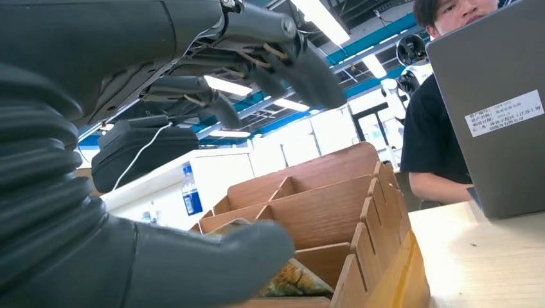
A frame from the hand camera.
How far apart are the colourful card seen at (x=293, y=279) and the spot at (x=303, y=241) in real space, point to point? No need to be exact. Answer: approximately 0.10 meters
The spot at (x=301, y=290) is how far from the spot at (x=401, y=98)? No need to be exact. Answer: approximately 1.90 meters
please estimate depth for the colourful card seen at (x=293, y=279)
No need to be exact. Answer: approximately 0.13 meters
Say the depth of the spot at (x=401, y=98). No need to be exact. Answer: approximately 1.79 meters
